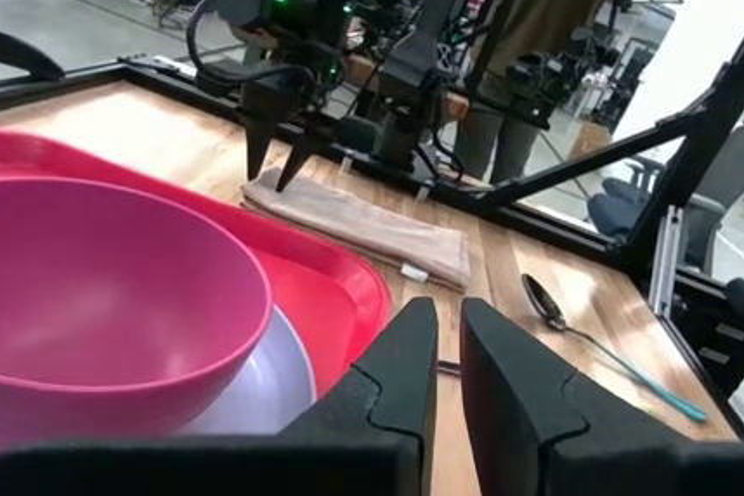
Measure the sideways offset of the bowl at pixel <54, 304> from the jaws. [cm] 18.8 centimeters left
how much further does the gripper need to advance to be level with the bowl at pixel <54, 304>
[cm] 15.8 centimeters
